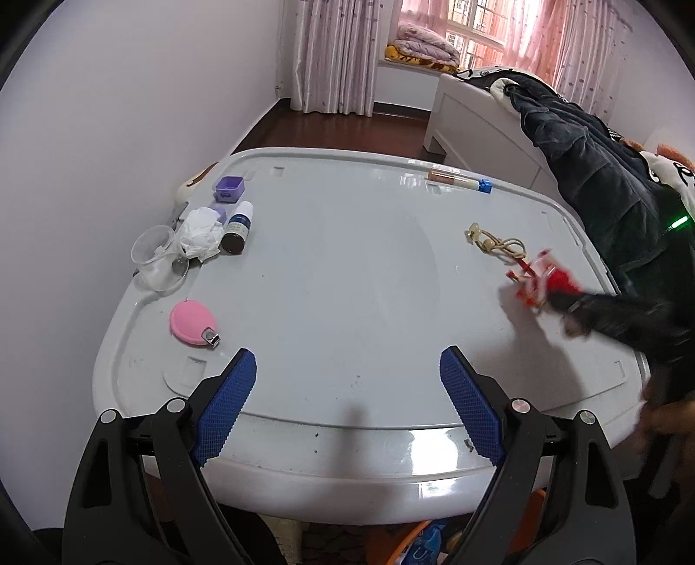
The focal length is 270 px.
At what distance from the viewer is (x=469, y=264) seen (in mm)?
270

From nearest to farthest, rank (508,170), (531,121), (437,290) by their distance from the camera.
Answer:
(437,290), (531,121), (508,170)

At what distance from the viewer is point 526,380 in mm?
189

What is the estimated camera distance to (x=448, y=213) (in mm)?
326

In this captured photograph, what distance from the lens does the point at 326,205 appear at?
308mm

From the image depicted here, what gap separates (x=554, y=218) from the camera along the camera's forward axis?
0.38 metres

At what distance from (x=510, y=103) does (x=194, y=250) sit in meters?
0.86

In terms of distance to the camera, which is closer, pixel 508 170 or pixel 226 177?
pixel 226 177

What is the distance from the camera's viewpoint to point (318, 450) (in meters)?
0.15

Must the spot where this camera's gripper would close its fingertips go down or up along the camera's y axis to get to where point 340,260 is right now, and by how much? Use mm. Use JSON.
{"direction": "up", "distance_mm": 55}

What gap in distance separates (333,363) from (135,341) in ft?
0.57

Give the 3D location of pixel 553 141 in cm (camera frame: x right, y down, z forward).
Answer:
(45.3, -31.4, 40.4)

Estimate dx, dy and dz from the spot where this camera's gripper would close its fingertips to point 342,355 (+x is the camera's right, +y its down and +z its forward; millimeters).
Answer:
(-5, 19, 64)

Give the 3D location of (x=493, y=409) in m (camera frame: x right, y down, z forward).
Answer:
(0.044, 0.039, 0.068)

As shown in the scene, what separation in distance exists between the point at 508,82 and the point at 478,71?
11.84 inches

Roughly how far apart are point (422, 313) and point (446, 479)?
139 mm

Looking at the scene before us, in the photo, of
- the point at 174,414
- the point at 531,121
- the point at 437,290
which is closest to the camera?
the point at 174,414

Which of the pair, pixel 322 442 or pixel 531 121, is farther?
pixel 531 121

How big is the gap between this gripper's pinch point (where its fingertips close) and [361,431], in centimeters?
7.1

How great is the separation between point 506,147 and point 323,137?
3.447 ft

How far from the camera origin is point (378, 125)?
1.59 metres

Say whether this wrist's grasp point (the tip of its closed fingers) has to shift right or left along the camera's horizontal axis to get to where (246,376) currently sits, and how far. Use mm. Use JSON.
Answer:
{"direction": "left", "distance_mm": 41}

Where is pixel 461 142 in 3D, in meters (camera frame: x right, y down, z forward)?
(0.475, -0.596, 0.962)

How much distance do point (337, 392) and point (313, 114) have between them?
1969 mm

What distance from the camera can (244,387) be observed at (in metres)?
0.09

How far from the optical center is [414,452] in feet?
0.50
